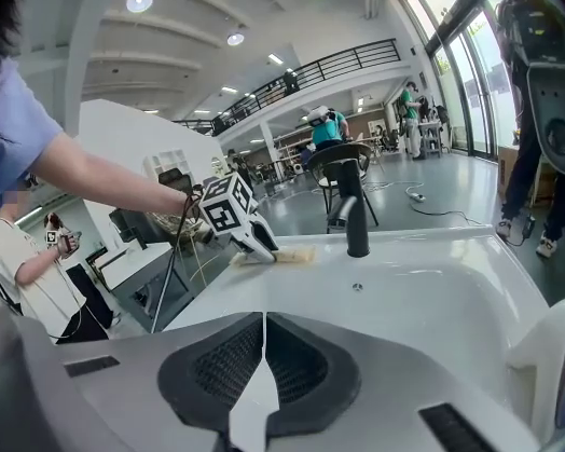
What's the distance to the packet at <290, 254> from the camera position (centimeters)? 36.4 centimeters.
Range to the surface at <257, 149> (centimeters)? 617.3 centimeters.
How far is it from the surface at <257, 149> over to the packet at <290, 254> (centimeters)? 667.9 centimeters.
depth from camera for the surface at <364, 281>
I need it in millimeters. 267 millimeters.
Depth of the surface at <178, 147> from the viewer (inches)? 143.1 inches.
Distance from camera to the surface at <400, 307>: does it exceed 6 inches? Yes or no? Yes.
